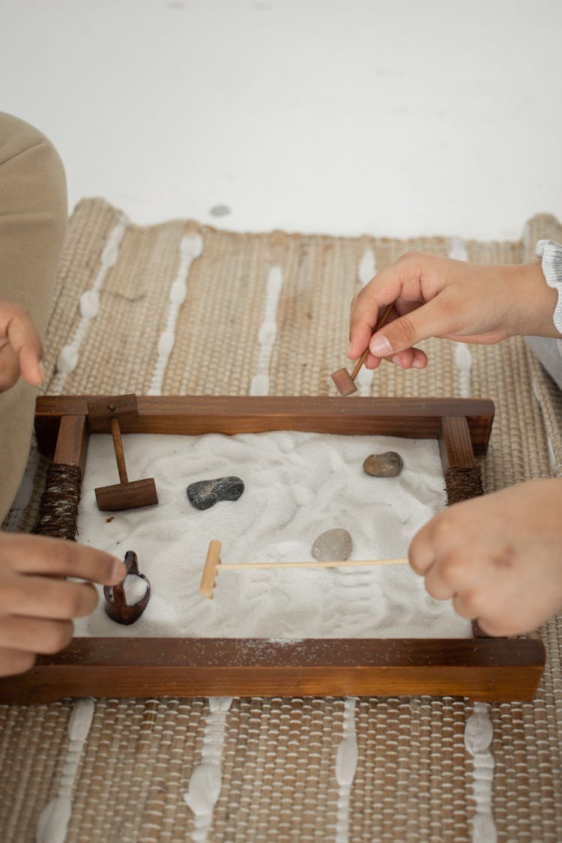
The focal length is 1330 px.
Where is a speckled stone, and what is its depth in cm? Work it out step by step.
Pixel: (214, 491)
Edges: (188, 497), (243, 485)
Size in pixels = sqrt((243 - 188)^2 + (497 - 485)^2) = 56 px
Physical size ≈ 3.3 cm
Distance = focal length * physical size / size in pixels = 1330 * 3.3 / 56 = 78.4 cm
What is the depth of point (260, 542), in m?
0.755
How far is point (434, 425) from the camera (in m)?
0.801
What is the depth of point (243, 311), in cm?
95.2
